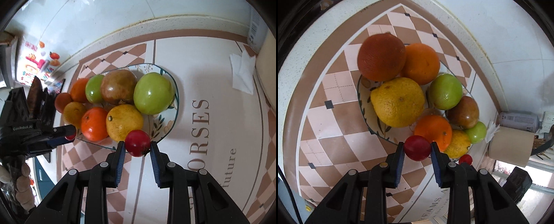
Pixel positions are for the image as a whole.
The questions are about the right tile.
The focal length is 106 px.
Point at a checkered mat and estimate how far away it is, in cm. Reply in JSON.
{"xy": [329, 124], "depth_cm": 12.0}
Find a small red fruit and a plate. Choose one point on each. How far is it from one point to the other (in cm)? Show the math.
Small red fruit: at (417, 147), depth ~ 10.6 cm
Plate: at (367, 110), depth ~ 12.7 cm
Offset across the image ~ 7.6 cm
Depth offset = 12.7 - 10.6 = 2.1 cm
Distance = sqrt(offset across the image**2 + depth offset**2) = sqrt(7.6**2 + 2.1**2) = 7.9 cm
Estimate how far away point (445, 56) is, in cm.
20.7
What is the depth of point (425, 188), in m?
0.219
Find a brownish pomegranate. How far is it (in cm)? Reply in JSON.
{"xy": [463, 112], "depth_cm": 16.7}
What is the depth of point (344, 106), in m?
0.129
